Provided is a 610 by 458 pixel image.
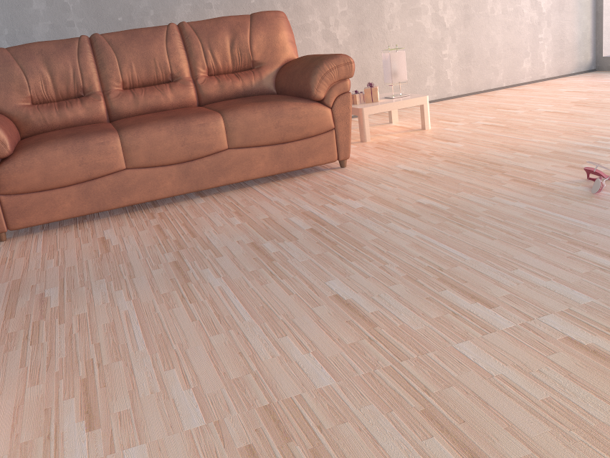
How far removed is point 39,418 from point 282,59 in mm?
3090

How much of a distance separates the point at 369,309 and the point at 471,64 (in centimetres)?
454

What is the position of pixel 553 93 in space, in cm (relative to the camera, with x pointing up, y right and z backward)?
(114, 209, -540)

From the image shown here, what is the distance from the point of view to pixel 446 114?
5125 mm

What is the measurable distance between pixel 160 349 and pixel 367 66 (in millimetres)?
4193

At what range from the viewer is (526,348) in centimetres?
161

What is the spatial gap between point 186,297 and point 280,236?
0.63 meters

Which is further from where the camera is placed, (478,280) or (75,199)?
(75,199)

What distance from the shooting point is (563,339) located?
5.34 ft

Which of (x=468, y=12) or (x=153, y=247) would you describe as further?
(x=468, y=12)

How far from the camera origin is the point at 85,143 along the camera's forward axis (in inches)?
127

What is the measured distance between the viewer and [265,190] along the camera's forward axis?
352 centimetres

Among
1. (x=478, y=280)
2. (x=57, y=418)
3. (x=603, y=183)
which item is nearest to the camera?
(x=57, y=418)

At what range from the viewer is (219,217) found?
3.11m

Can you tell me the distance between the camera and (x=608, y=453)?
1.22 meters

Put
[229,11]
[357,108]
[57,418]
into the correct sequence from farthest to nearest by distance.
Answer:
[229,11] → [357,108] → [57,418]

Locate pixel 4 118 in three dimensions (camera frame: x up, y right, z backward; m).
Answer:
(0.61, -1.67, -3.49)

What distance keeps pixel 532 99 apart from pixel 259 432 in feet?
15.0

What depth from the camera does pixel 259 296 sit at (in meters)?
2.13

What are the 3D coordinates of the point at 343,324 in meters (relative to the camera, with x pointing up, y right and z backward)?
(-0.28, 0.11, -1.86)

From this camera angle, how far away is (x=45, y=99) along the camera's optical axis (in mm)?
3751

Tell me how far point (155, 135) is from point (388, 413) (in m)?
2.31

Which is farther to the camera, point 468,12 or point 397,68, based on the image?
point 468,12
